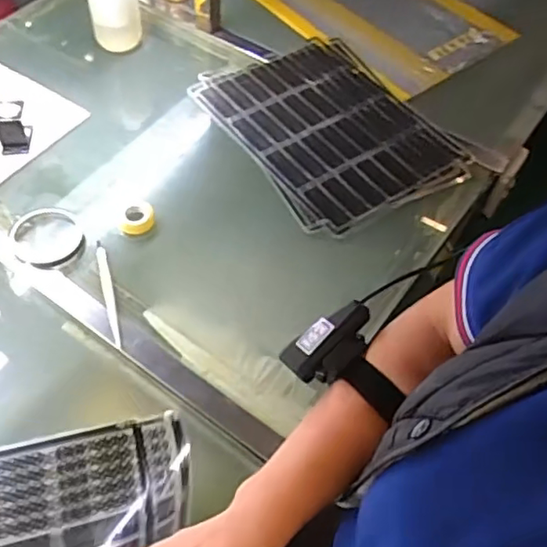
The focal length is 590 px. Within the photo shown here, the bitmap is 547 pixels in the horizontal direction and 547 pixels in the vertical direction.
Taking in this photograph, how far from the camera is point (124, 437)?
1.838 ft

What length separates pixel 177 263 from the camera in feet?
2.256

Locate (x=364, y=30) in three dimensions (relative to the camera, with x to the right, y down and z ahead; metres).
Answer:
(0.148, -0.403, 1.004)

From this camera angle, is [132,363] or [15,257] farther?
[15,257]

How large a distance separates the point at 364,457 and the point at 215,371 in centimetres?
25.6

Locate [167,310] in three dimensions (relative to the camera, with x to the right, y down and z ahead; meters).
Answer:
(-0.119, 0.042, 0.652)

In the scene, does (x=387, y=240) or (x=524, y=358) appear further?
(x=387, y=240)

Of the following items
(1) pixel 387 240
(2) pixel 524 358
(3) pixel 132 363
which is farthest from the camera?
(1) pixel 387 240

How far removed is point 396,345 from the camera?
0.411m

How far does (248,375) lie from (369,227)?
10.13 inches

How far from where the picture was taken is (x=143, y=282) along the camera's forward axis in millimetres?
671

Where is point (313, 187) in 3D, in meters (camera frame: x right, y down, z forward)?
(0.051, -0.111, 0.780)

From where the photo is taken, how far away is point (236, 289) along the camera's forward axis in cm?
67.9

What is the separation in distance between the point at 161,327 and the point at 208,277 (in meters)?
0.085

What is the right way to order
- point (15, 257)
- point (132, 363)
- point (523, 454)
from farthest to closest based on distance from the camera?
point (15, 257)
point (132, 363)
point (523, 454)

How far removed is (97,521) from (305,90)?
661mm

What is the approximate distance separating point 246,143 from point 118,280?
0.279 meters

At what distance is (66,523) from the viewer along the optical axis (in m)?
0.511

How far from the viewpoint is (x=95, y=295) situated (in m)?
0.655

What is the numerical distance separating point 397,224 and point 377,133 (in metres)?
0.163

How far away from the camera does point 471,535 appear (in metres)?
0.238

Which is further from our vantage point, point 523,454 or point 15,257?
point 15,257

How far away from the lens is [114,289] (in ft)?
2.176
